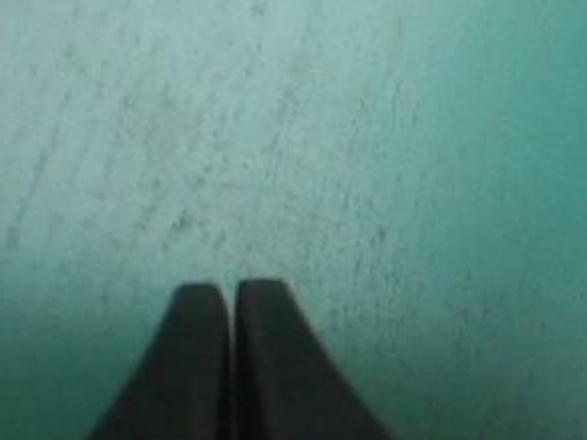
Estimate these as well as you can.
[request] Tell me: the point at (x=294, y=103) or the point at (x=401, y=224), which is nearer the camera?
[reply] The point at (x=294, y=103).
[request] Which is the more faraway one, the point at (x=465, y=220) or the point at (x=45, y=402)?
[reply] The point at (x=465, y=220).
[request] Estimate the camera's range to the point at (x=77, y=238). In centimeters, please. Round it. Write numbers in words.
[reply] Twenty-seven centimetres.
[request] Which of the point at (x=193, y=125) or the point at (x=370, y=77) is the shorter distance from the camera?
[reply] The point at (x=193, y=125).
